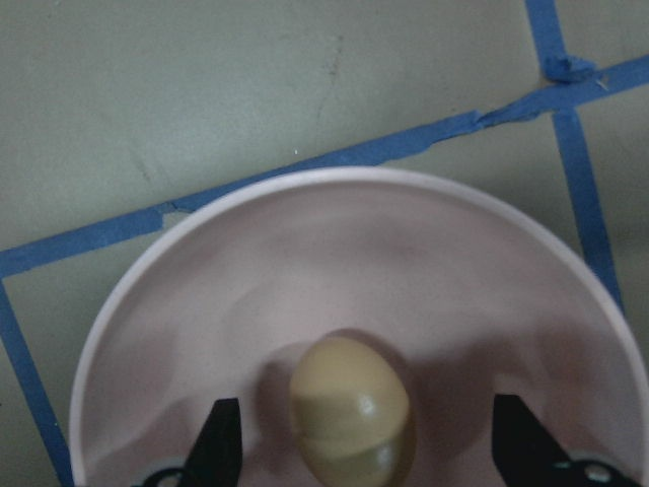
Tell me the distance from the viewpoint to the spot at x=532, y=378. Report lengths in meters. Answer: 0.155 m.
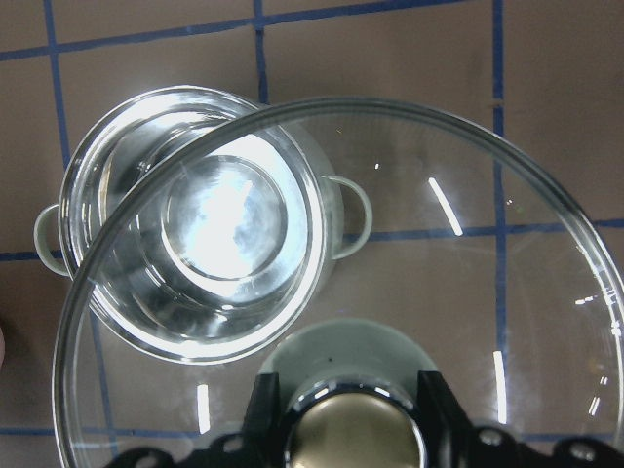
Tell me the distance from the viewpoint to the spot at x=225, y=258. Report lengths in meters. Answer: 0.473 m.
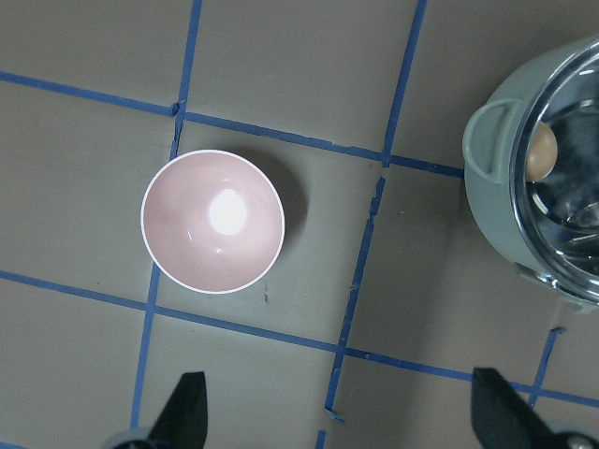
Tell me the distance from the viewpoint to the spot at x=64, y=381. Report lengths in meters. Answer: 0.569 m.
